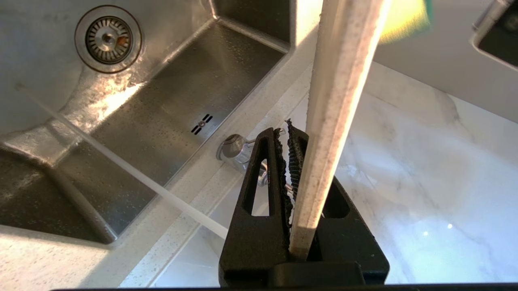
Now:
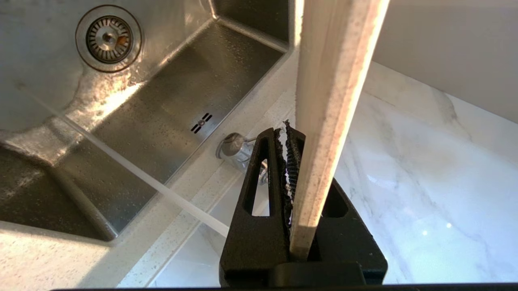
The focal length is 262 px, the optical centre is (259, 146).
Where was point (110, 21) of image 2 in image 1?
[109, 21]
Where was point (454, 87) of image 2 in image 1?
[456, 88]
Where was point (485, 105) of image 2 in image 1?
[487, 106]
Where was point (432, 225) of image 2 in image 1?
[435, 227]
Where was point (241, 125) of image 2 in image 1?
[242, 126]
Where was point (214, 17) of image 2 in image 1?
[215, 17]
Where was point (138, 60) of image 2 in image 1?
[138, 61]
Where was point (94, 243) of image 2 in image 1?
[93, 246]
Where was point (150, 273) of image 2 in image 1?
[150, 275]
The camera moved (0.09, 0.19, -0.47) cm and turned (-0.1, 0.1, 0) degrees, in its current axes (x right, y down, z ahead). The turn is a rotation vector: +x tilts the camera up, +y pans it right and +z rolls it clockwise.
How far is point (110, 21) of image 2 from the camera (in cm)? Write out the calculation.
Same point in image 1: (109, 21)
Lens distortion: small
Without the rotation = (109, 21) rotated by (0.1, -0.1, 0) degrees = (108, 20)
Parallax in x = 108 - 110 = -2 px, too small to triangulate
Estimated depth ≈ 45.8 cm
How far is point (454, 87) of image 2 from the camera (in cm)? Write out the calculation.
Same point in image 1: (456, 88)
Lens distortion: small
Without the rotation = (456, 88) rotated by (0.1, -0.1, 0) degrees = (455, 88)
Parallax in x = 455 - 454 = 1 px, too small to triangulate
Estimated depth ≈ 69.6 cm
